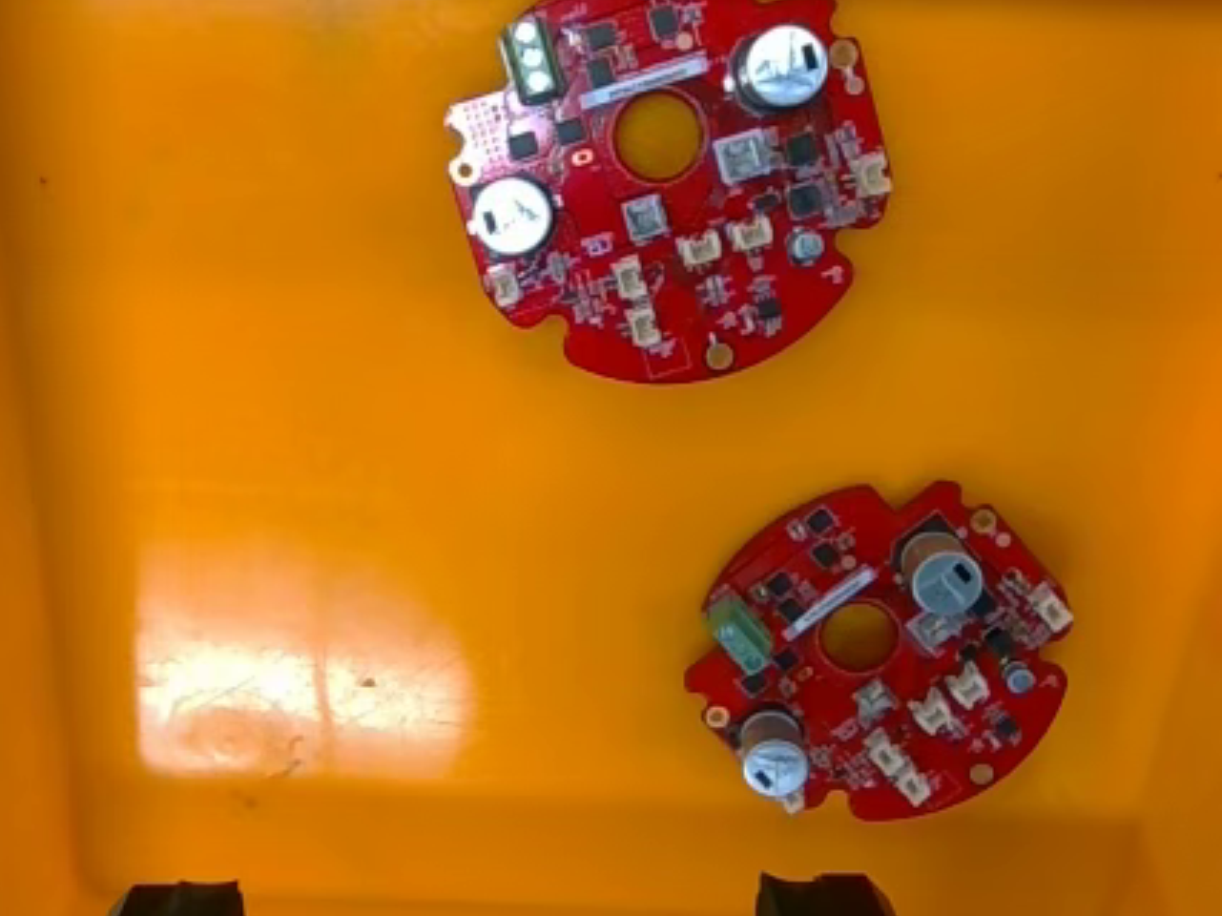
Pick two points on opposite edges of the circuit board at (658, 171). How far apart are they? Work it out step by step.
Actual size ≈ 9.0 cm
Endpoints: (464, 219), (875, 119)
Size in pixels = sqrt((875 - 464)^2 + (219 - 119)^2) = 423 px
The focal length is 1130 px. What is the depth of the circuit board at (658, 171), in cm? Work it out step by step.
Depth = focal length * actual size / size in pixels = 1130 * 9.0 / 423 = 24.0 cm
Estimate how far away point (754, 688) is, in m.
0.289
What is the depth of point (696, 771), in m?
0.308
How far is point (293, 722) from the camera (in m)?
0.306
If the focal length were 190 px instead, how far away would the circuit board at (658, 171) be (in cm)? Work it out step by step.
Depth = focal length * actual size / size in pixels = 190 * 9.0 / 423 = 4.0 cm
